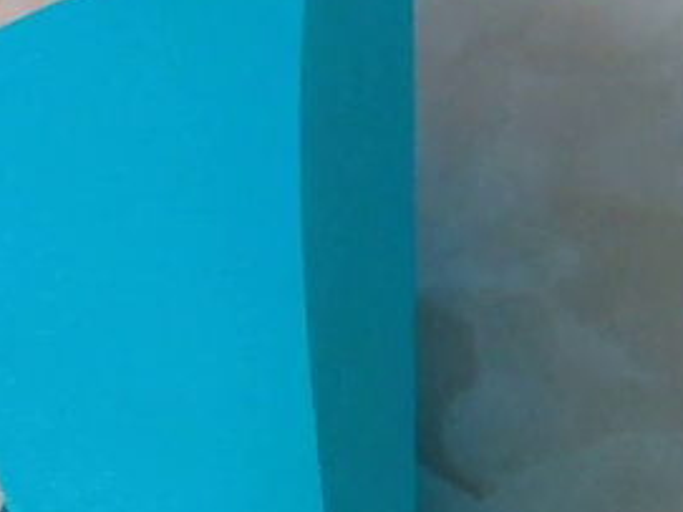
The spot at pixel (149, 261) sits 4.6 inches from the camera.
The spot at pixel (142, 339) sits 4.7 inches from the camera.
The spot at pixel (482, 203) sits 5.6 inches from the camera.
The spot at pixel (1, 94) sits 4.7 inches from the camera.
